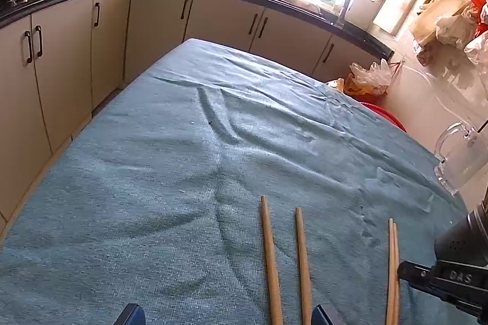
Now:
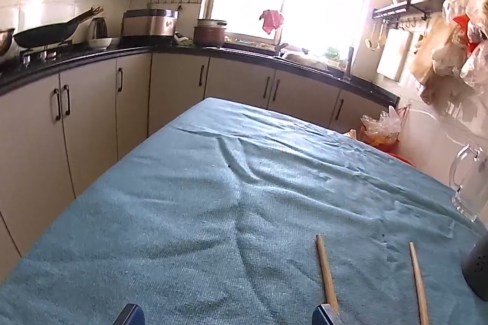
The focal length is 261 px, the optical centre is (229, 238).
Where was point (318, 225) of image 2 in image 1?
[297, 194]
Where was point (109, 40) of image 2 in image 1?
out of view
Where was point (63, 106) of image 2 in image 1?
[35, 48]
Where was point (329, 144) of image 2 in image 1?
[315, 97]
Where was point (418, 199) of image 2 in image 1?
[401, 167]
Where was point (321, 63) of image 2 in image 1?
[314, 5]
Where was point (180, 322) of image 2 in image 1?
[163, 304]
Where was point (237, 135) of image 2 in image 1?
[220, 85]
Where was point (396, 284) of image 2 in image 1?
[368, 261]
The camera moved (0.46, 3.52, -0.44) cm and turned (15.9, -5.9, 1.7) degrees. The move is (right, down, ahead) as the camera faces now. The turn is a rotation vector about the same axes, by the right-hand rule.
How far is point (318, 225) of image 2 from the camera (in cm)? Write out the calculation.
In image 1: (297, 194)
Lens distortion: small
Corrected for the turn = (297, 194) rotated by (-15.9, 5.9, -1.7) degrees = (326, 264)
Shift in y = 264 − 225 = 39 px
Pixels from centre = 264 − 238 = 26 px
Depth = (focal length × move down − pixels from centre × move ahead) / shift = (261 × 3.52 − 26 × (-0.44)) / 39 = (918.72 − (-11.44)) / 39 = 930.16 / 39 = 23.9 cm
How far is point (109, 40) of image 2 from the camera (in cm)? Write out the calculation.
In image 1: out of view, so can't triangulate
Depth ≈ 97.2 cm
